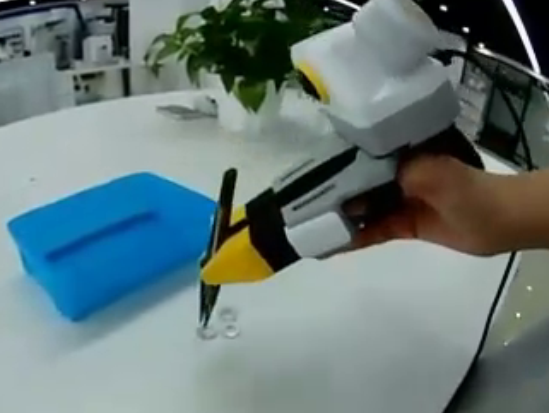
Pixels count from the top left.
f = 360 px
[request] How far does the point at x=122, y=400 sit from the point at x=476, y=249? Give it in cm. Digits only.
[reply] 24.6
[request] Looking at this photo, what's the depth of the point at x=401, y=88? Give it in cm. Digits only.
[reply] 16.0
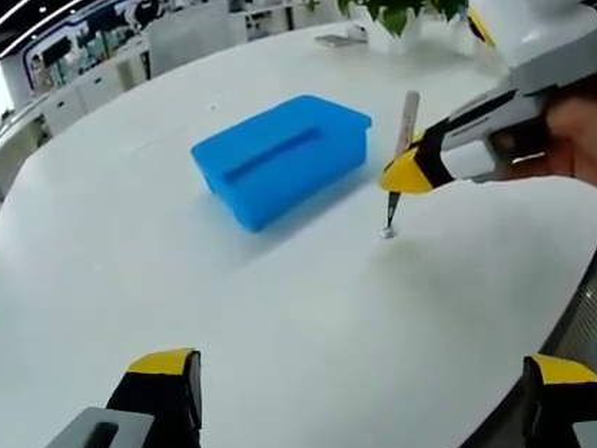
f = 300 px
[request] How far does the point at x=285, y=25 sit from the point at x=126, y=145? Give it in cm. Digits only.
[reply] 375.7
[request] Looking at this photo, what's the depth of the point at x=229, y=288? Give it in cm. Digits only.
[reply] 24.9
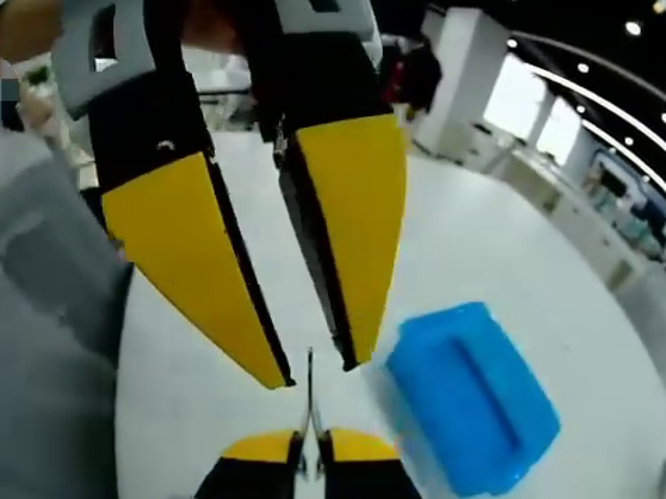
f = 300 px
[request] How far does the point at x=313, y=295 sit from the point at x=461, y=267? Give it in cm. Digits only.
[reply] 25.7
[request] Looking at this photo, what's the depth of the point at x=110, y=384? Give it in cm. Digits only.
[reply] 19.0
